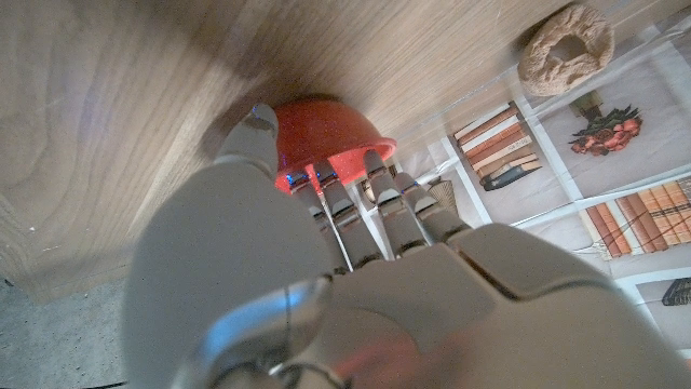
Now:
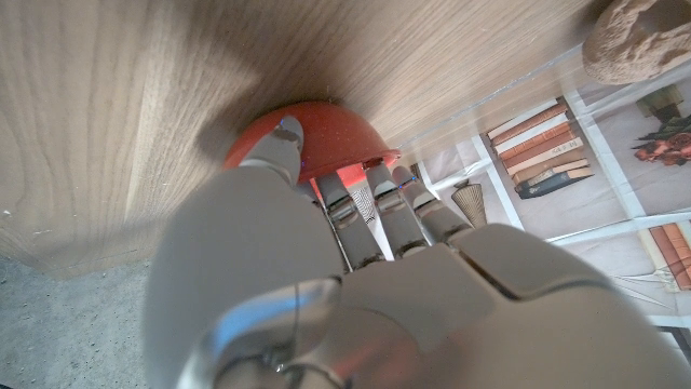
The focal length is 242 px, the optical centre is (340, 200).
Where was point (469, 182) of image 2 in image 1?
[441, 178]
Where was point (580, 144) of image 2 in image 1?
[529, 141]
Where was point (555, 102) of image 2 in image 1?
[507, 106]
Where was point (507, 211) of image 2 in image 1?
[475, 202]
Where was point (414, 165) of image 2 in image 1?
[392, 166]
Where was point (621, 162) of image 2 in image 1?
[561, 155]
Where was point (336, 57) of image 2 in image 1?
[332, 85]
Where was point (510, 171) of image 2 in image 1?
[474, 167]
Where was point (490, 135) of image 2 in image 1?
[456, 136]
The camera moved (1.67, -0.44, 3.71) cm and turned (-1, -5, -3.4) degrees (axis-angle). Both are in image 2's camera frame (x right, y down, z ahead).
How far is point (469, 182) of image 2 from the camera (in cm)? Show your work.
In image 1: (441, 178)
Lens distortion: small
With the camera's turn undone = (441, 178) rotated by (1, 5, 3.4) degrees = (468, 180)
Shift in y = 180 - 182 = -2 px, too small to triangulate
Depth ≈ 59.4 cm
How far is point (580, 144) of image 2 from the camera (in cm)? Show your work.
In image 1: (529, 141)
Lens distortion: small
With the camera's turn undone = (529, 141) rotated by (1, 5, 3.4) degrees = (570, 145)
Shift in x = 570 - 580 = -10 px
Pixels from centre = 570 - 340 = 230 px
Depth = (focal length · move right - pixels from centre · move ahead) / shift = (242 · 1.67 - 230 · 3.71) / (-10) = (404.14 - 853.3) / (-10) = -449.16 / (-10) = 44.9 cm
